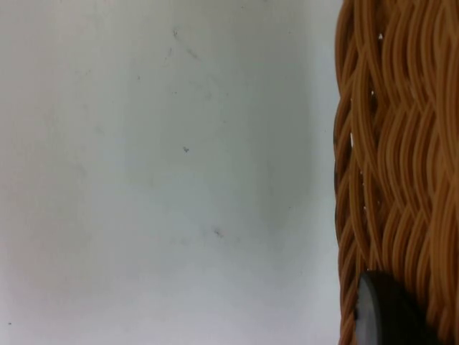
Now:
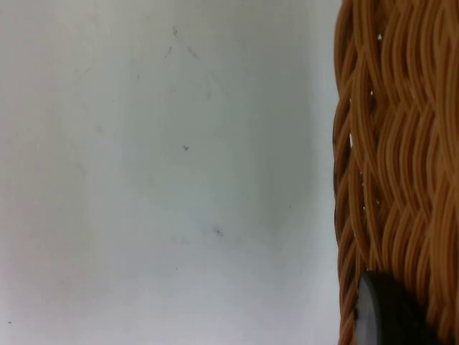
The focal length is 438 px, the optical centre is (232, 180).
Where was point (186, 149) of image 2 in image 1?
[186, 150]
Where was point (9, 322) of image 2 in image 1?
[9, 323]
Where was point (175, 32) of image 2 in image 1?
[175, 33]
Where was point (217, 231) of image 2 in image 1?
[217, 232]
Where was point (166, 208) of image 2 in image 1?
[165, 209]
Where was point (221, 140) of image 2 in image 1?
[221, 141]
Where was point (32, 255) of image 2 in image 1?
[32, 256]
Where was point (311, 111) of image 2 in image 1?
[311, 112]
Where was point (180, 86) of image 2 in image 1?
[180, 87]
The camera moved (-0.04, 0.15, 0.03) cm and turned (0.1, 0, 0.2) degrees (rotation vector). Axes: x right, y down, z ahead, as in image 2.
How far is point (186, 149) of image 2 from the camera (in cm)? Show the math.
Same point in image 1: (186, 150)
Lens distortion: small
Corrected for the turn = (186, 150) rotated by (-0.1, 0, -0.2) degrees = (186, 151)
Shift in y = 151 - 149 = 2 px, too small to triangulate
Estimated depth: about 28.1 cm
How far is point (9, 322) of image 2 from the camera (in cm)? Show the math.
Same point in image 1: (9, 323)
Lens distortion: small
Corrected for the turn = (9, 323) rotated by (-0.1, 0, -0.2) degrees = (9, 325)
Shift in y = 325 - 322 = 3 px, too small to triangulate
Estimated depth: about 23.1 cm
